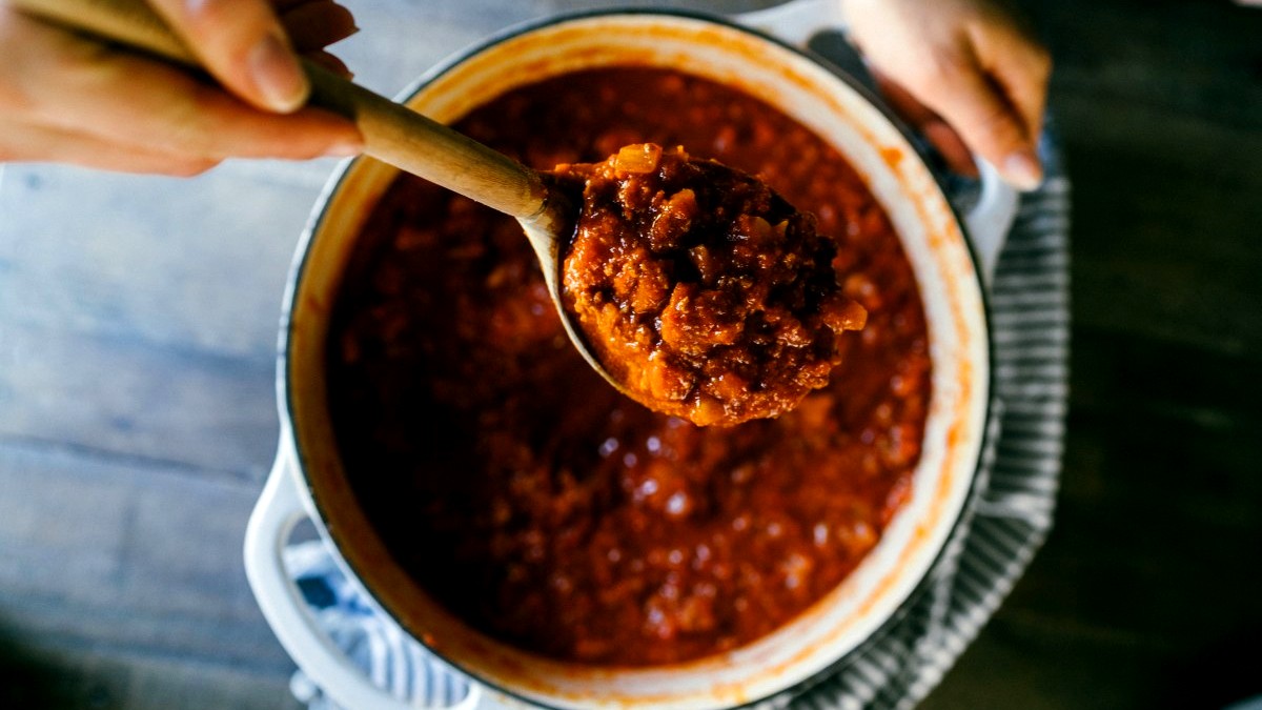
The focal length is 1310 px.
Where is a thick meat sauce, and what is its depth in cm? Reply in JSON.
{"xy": [700, 287], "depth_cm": 32.1}
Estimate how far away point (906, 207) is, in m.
0.426
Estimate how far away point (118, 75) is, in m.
0.243
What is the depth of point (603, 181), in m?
0.325
